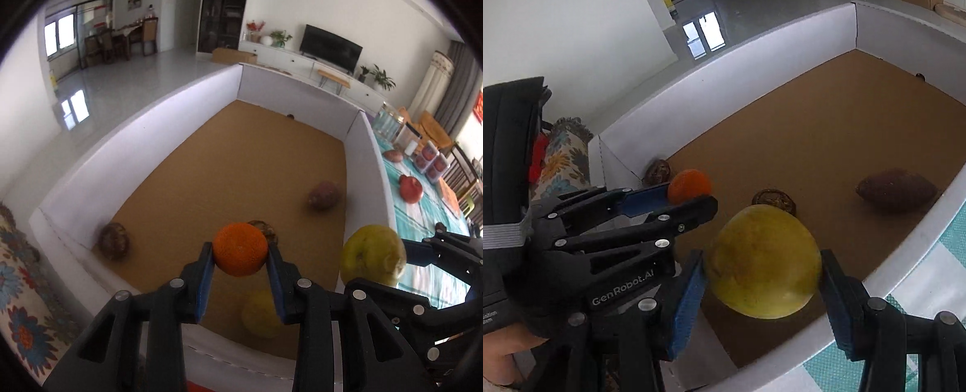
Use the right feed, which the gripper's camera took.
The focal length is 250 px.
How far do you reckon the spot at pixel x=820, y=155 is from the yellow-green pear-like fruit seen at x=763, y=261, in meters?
0.219
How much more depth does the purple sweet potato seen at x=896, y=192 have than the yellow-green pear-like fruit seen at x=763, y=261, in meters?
0.102
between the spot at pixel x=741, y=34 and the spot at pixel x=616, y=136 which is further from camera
spot at pixel x=741, y=34
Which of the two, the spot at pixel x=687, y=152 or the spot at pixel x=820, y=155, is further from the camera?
spot at pixel x=687, y=152
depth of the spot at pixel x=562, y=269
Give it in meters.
0.095
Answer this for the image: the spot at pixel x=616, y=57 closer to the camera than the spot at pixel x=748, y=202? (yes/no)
No.
